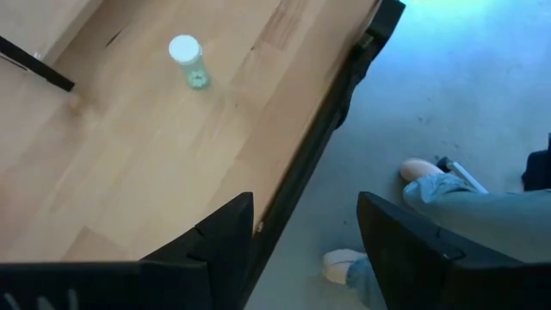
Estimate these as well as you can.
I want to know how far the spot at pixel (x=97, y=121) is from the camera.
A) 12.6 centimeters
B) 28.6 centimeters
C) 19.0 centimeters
B
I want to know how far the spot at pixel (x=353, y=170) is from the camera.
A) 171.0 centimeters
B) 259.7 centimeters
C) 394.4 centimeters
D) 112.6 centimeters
D
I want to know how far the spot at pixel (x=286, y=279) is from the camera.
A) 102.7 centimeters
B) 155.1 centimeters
A
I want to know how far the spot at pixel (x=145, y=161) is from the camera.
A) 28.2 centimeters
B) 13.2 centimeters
A
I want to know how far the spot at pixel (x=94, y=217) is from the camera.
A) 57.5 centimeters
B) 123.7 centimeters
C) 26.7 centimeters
C
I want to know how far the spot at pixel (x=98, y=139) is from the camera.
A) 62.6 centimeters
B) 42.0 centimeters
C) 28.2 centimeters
C
